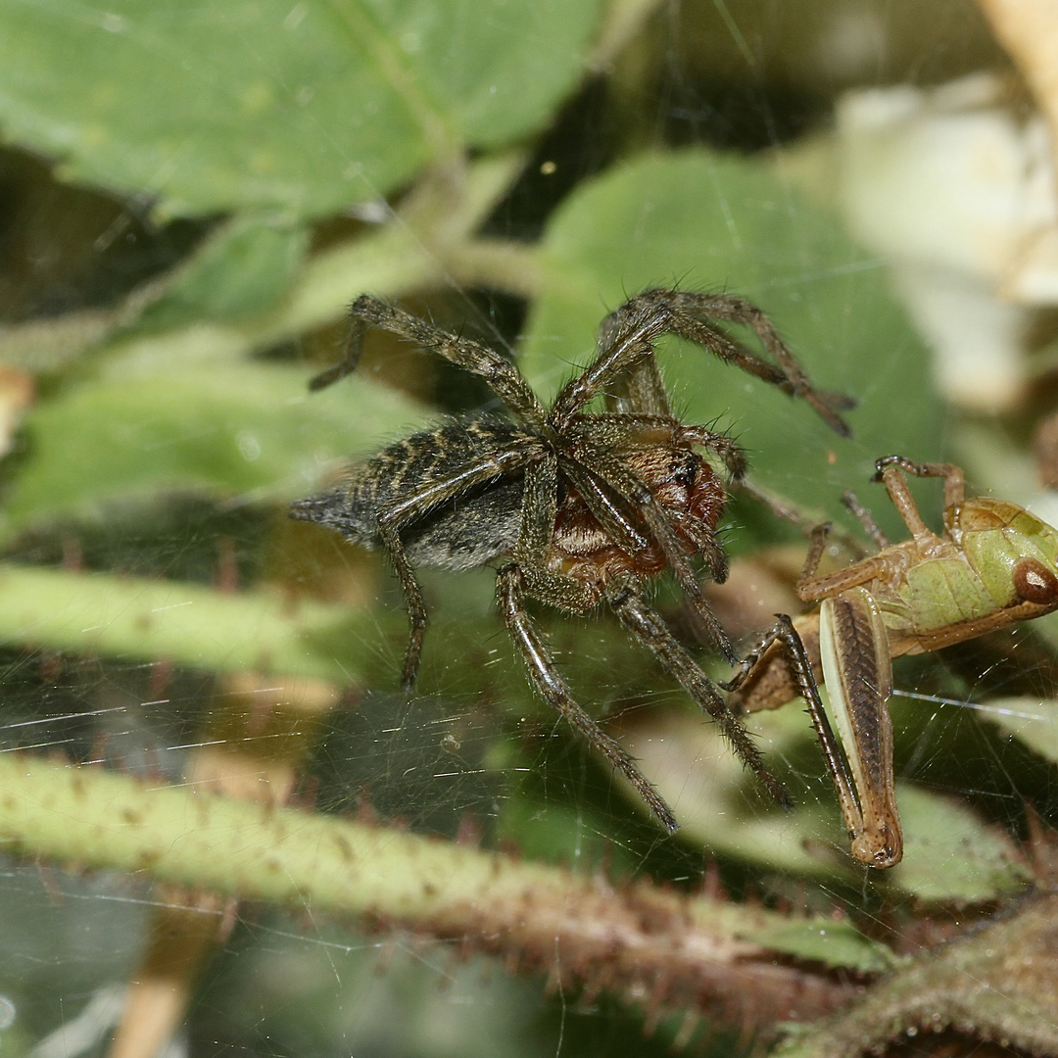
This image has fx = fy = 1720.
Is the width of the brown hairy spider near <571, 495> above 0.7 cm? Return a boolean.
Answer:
true
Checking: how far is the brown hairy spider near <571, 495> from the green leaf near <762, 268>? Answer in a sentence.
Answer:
I get 1.5 cm.
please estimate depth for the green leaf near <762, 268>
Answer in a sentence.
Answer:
I'd estimate 6.7 cm.
